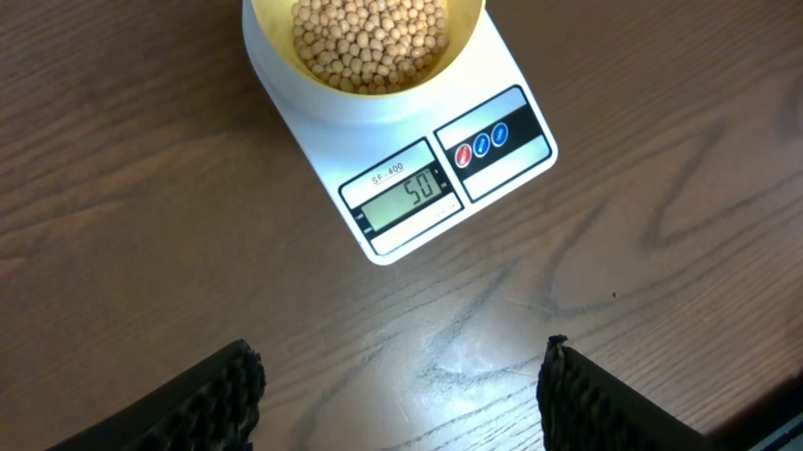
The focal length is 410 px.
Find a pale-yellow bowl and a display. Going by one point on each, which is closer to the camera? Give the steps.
Pale-yellow bowl: pixel (271, 20), depth: about 20.8 cm
Display: pixel (417, 189), depth: about 27.2 cm
Compare the depths: 20.8 < 27.2
Answer: pale-yellow bowl
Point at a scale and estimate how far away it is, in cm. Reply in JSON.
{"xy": [419, 154], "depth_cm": 26.8}
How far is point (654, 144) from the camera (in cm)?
30.3
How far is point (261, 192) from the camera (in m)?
0.281
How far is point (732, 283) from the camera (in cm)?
30.9
